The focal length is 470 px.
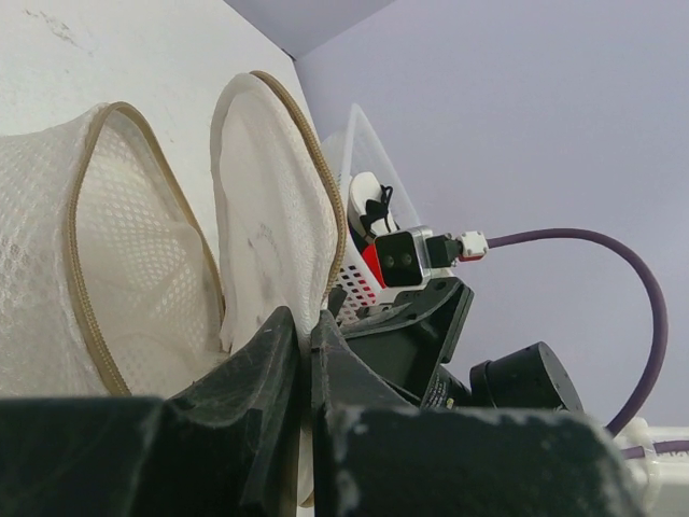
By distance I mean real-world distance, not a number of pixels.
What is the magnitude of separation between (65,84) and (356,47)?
0.641m

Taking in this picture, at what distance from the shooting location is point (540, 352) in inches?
12.00

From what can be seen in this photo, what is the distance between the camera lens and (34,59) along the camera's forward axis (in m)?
0.311

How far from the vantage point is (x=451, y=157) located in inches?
31.55

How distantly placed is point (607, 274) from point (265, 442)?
0.759m

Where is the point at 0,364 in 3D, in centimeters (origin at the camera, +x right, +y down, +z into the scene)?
(-16.8, 5.2, 21.6)

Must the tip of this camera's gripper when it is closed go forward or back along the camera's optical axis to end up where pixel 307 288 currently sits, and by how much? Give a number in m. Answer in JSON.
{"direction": "back", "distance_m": 0.018}

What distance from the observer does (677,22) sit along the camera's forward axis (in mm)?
682

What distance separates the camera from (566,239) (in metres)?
0.735

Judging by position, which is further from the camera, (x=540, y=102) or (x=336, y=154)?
(x=540, y=102)

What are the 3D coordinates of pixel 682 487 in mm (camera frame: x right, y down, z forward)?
(240, 163, 338)

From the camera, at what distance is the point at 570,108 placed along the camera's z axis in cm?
73.3

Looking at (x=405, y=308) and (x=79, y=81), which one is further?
(x=79, y=81)

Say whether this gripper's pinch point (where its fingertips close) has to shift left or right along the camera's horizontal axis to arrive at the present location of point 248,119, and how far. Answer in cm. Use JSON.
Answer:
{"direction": "left", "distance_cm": 2.1}

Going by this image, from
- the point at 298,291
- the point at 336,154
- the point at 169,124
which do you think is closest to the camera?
the point at 298,291

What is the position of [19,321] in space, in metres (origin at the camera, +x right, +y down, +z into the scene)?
(-0.168, 0.033, 0.231)

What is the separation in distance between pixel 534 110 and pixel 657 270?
11.85 inches

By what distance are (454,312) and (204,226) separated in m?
0.248

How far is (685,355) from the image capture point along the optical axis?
0.676 meters

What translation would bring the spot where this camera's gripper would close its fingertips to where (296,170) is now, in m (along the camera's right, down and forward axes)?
(-0.002, -0.045, -0.010)

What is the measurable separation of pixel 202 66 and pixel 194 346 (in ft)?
1.125

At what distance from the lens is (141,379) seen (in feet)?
0.945

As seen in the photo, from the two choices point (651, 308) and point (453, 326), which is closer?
point (453, 326)

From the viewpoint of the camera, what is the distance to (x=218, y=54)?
22.71 inches

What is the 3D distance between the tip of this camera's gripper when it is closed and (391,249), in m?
0.213

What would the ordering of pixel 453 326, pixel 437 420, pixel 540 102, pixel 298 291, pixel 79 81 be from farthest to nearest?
pixel 540 102 > pixel 79 81 > pixel 453 326 > pixel 298 291 > pixel 437 420

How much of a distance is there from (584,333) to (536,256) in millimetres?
135
